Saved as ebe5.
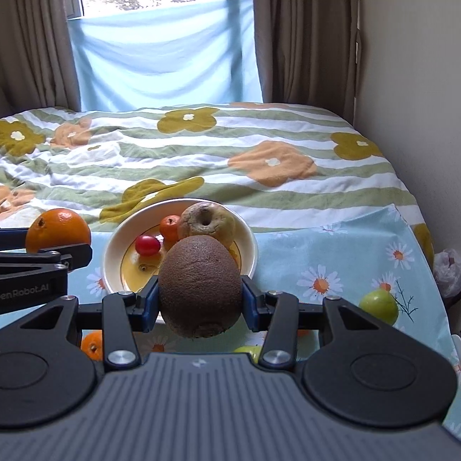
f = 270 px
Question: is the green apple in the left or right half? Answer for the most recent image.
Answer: right

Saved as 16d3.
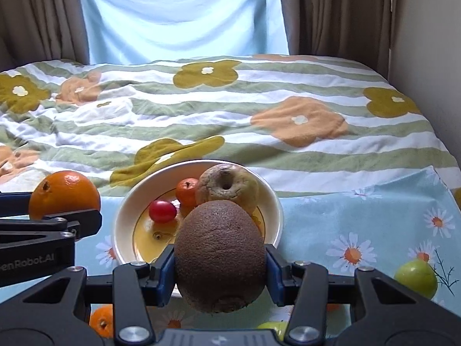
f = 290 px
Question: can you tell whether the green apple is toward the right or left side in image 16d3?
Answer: right

